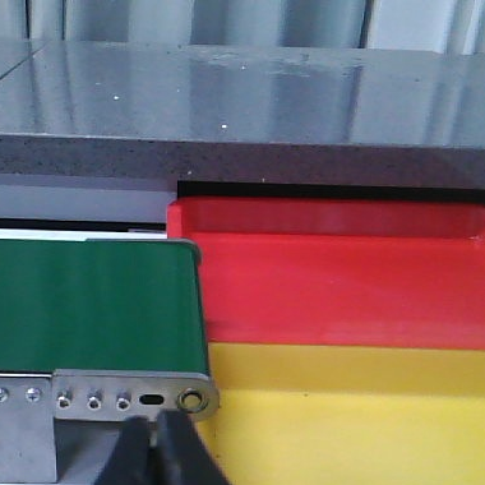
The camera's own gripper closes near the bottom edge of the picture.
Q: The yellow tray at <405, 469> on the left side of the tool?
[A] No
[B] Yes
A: A
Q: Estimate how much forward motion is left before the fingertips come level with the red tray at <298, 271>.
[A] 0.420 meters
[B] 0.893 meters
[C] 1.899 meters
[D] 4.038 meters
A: A
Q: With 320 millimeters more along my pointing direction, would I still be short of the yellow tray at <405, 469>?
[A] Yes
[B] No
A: B
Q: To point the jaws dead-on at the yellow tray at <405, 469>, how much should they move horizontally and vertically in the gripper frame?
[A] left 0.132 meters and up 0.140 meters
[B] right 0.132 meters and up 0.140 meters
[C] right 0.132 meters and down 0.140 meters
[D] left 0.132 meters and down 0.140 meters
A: C
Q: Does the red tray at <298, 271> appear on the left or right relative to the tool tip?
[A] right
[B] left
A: A
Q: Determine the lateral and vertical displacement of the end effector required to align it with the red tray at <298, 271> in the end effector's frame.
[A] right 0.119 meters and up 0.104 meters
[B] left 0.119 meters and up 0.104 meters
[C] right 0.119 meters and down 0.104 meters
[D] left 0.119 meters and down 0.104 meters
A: C
